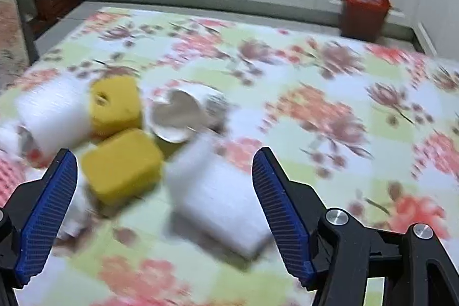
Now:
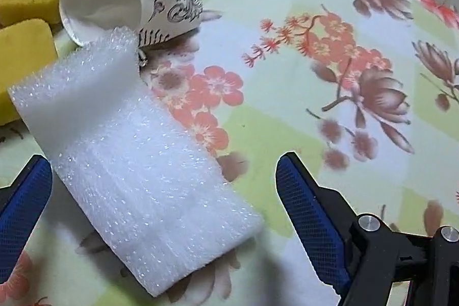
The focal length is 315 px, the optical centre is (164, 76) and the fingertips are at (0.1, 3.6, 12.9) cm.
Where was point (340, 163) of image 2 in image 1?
[326, 174]
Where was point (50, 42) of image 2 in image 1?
[149, 142]
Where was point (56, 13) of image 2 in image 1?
[139, 122]
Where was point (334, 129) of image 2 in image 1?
[319, 156]
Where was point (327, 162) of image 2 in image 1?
[318, 175]
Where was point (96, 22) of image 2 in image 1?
[174, 126]
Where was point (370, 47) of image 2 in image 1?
[335, 101]
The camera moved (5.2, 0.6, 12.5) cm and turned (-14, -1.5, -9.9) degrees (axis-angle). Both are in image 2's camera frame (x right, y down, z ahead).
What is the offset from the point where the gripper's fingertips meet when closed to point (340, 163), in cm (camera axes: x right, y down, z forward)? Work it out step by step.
Match in image 1: (326, 174)
Lens distortion: too large to triangulate
Depth by eye: about 14.4 cm
Right of the camera: about 9.4 cm
Down from the camera: about 4.6 cm
From the fingertips = (right, down, depth) - fingertips = (9.4, 4.6, 14.4) - (0.1, 3.6, 12.9) = (9.3, 1.0, 1.5) cm
Between the fingers? no
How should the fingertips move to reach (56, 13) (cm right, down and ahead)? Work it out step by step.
Match in image 1: (139, 122)
Lens distortion: small
Without the rotation = (139, 122) rotated by (14, 1.5, 9.9) degrees = (147, 41)
Shift in x = 147 - 56 = 91 px
Pixels from centre = 147 - 164 = -17 px
Depth = (focal length * move right - pixels from centre * move ahead) / shift = (315 * 5.2 - (-17) * 12.5) / 91 = (1638 - (-212.5)) / 91 = 1850.5 / 91 = 20.3 cm
Right of the camera: about -7.4 cm
Down from the camera: about -4.3 cm
From the fingertips = (right, down, depth) - fingertips = (-7.4, -4.3, 20.3) - (0.1, 3.6, 12.9) = (-7.5, -7.9, 7.4) cm
Between the fingers? no
